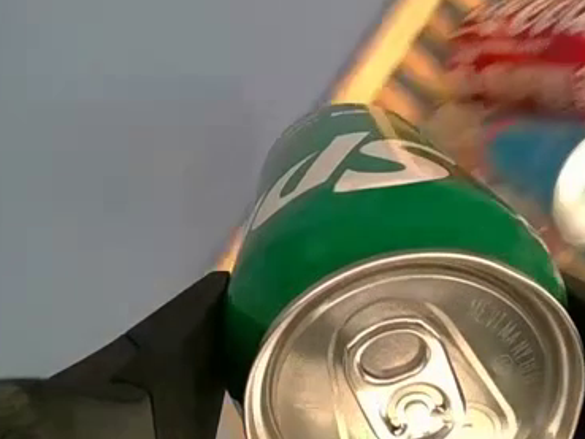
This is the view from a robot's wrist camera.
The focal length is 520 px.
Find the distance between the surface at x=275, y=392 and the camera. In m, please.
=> Roughly 0.073 meters
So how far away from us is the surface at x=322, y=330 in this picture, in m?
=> Roughly 0.071 meters
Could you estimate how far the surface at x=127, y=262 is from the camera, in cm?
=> Roughly 28.5 centimeters
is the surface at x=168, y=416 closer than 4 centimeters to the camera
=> No
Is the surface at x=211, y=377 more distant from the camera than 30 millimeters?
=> Yes
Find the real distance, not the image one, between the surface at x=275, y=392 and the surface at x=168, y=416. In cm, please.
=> Roughly 1.4 centimeters
